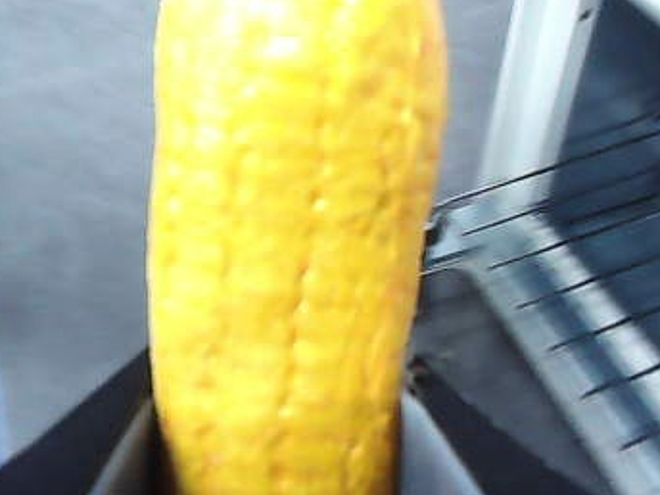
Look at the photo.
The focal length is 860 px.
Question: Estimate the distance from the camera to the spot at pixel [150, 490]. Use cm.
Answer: 11.6 centimeters.

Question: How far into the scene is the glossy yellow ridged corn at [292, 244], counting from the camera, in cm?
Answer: 9.7 centimeters.

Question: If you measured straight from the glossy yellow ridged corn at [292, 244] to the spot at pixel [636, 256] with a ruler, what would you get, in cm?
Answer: 39.3 centimeters.

